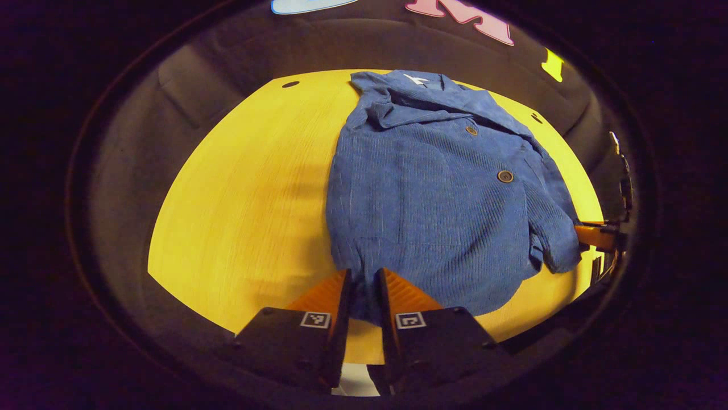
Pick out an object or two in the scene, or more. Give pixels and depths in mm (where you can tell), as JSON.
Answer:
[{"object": "blue jacket", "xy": [437, 194], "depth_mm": 171}, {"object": "yellow tabletop", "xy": [250, 205]}]

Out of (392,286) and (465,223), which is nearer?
(392,286)

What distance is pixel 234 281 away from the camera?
14.2 centimetres

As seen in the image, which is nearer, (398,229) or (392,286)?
(392,286)

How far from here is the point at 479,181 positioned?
6.76 inches

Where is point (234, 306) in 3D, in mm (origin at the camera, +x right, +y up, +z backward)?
(-136, -116, -129)

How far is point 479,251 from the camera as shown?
12.9cm

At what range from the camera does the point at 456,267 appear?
12.8 centimetres

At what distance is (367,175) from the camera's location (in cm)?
18.2

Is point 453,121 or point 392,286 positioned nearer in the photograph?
point 392,286

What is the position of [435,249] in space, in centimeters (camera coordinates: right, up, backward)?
(6.1, -3.7, -14.0)

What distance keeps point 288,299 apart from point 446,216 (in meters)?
0.17

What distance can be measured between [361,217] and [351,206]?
1.5 cm

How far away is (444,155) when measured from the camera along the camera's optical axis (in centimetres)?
19.5

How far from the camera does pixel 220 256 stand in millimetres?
154

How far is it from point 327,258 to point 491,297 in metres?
0.15

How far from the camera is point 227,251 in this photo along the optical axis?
0.16 m

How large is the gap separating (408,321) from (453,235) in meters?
0.10
